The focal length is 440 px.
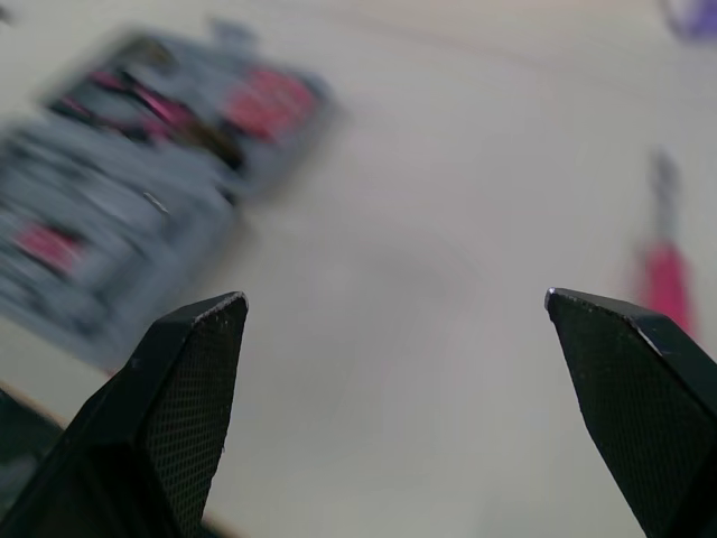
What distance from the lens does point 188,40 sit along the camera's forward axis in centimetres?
35.0

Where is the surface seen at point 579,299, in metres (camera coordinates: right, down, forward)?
(0.044, 0.006, 0.088)

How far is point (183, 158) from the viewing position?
279 mm

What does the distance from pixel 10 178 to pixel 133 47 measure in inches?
5.75

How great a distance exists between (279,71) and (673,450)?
32.6cm

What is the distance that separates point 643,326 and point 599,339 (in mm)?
11

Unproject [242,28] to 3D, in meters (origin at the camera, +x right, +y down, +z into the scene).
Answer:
(-0.101, -0.207, 0.368)

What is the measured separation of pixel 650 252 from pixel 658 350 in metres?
0.213

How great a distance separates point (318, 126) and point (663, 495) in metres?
0.285

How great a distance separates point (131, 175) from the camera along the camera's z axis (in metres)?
0.274

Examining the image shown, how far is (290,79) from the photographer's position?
12.18 inches

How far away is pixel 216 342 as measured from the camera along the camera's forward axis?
81 mm

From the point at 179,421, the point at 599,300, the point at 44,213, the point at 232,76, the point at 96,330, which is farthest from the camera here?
the point at 232,76

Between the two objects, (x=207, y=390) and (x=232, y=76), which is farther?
(x=232, y=76)

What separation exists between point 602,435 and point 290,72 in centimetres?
31.5

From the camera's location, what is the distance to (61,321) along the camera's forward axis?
227 millimetres

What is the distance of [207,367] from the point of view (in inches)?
2.97

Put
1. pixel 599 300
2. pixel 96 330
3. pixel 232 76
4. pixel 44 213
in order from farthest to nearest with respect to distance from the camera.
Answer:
pixel 232 76 → pixel 44 213 → pixel 96 330 → pixel 599 300

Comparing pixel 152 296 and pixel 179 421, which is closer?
pixel 179 421

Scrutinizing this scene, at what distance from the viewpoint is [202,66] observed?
1.083ft

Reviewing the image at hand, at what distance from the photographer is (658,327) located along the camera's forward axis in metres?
0.070

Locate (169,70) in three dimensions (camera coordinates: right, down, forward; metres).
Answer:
(-0.148, -0.154, 0.331)

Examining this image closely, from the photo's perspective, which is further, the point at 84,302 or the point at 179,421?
the point at 84,302
